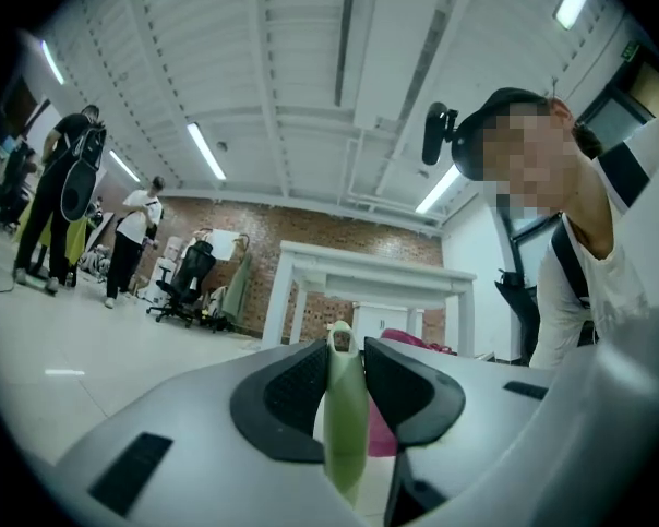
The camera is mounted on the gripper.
the depth at pixel (192, 191)? Roughly is fine. Tell me briefly.
=> Somewhere near 11 ft.
the depth at pixel (216, 191)? Roughly is fine. Tell me briefly.
=> Somewhere near 11 ft.
the depth at pixel (235, 286)? Roughly is fine. Tell me briefly.
=> Somewhere near 7 ft.
